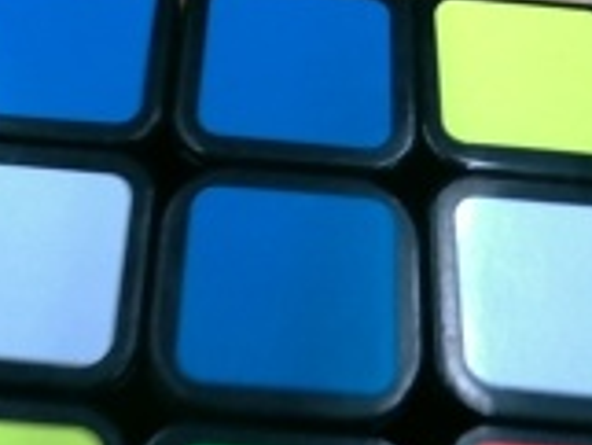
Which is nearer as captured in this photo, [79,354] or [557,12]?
[79,354]

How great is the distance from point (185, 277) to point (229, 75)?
0.021 m

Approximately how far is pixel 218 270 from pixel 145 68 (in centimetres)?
2.2

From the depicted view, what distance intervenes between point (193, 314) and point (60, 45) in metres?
0.030

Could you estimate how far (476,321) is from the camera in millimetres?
68

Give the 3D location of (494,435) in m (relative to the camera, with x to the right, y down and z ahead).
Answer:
(0.015, 0.017, 0.063)

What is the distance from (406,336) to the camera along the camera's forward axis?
0.217 ft

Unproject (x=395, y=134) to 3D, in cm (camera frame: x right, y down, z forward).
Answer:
(0.9, -0.8, 7.5)

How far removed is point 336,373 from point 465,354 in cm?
1.1

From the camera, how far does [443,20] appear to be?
0.268 ft

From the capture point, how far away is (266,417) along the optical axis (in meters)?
0.062

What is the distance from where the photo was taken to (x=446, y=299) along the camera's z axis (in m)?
0.068

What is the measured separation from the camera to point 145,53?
0.076 m

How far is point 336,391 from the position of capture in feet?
0.208

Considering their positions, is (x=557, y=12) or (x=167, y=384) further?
(x=557, y=12)

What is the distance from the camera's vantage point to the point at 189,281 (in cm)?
6.6

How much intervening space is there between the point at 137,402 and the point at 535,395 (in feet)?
0.104

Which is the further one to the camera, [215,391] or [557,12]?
[557,12]

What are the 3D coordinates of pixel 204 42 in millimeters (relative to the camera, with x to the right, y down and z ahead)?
(-9, -17, 77)

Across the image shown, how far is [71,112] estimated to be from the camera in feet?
0.236
